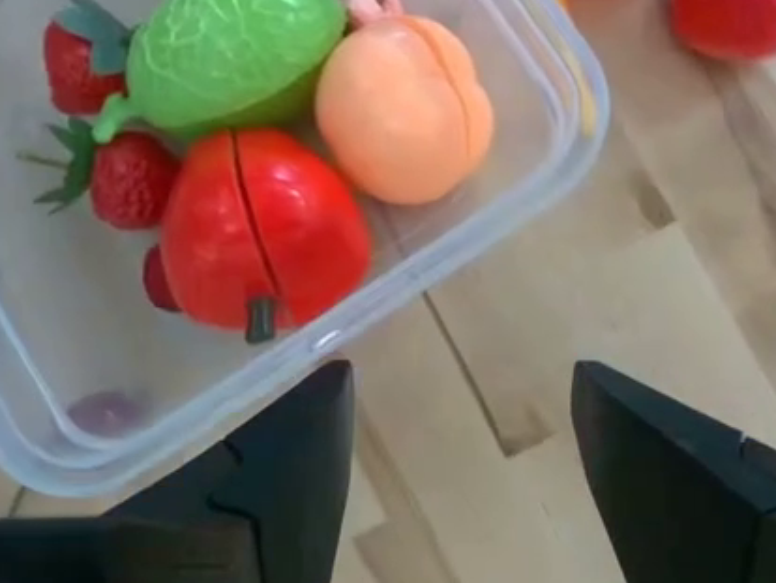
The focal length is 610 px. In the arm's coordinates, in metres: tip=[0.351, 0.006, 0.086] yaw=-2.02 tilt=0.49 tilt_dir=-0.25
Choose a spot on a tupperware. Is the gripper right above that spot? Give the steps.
Tupperware: pixel (45, 332)
Where the gripper would land: (484, 373)
Gap right in the picture ≈ -0.154 m
Gap up in the picture ≈ 0.013 m
Picture right, in the arm's axes = (cos(yaw), sin(yaw)) = (cos(-2.02), sin(-2.02)) = (-0.434, -0.901)
Picture up, in the arm's axes = (-sin(yaw), cos(yaw)) = (0.901, -0.434)
Move = gap right × picture right + gap up × picture up = -0.154 × (-0.434, -0.901) + 0.013 × (0.901, -0.434) = (0.079, 0.133) m
Target = tip + move = (0.351, 0.006) + (0.079, 0.133) = (0.430, 0.139) m
Distance to move = √(0.079² + 0.133²) = 0.155 m
Lined up (within 0.02 m)? 0.155 ≥ 0.02, so no
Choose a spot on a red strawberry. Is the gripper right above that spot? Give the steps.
Red strawberry: pixel (89, 34)
Where the gripper would land: (484, 373)
Gap right in the picture ≈ -0.121 m
Gap up in the picture ≈ 0.105 m
Picture right, in the arm's axes = (cos(yaw), sin(yaw)) = (cos(-2.02), sin(-2.02)) = (-0.434, -0.901)
Picture up, in the arm's axes = (-sin(yaw), cos(yaw)) = (0.901, -0.434)
Move = gap right × picture right + gap up × picture up = -0.121 × (-0.434, -0.901) + 0.105 × (0.901, -0.434) = (0.147, 0.063) m
Target = tip + move = (0.351, 0.006) + (0.147, 0.063) = (0.498, 0.069) m
Distance to move = √(0.147² + 0.063²) = 0.160 m
Lined up (within 0.02 m)? 0.160 ≥ 0.02, so no
